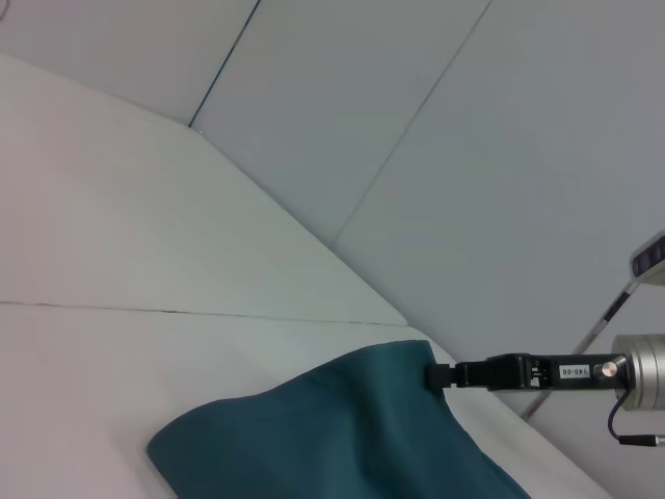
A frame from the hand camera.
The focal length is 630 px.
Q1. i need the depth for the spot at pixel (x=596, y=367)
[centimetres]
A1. That's 48.2 centimeters.

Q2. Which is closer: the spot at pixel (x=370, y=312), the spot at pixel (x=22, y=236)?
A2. The spot at pixel (x=22, y=236) is closer to the camera.

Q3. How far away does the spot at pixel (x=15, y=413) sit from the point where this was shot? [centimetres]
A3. Somewhere near 32.1 centimeters.

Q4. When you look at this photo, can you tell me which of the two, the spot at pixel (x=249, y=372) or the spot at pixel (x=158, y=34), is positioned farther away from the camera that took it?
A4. I think the spot at pixel (x=158, y=34).

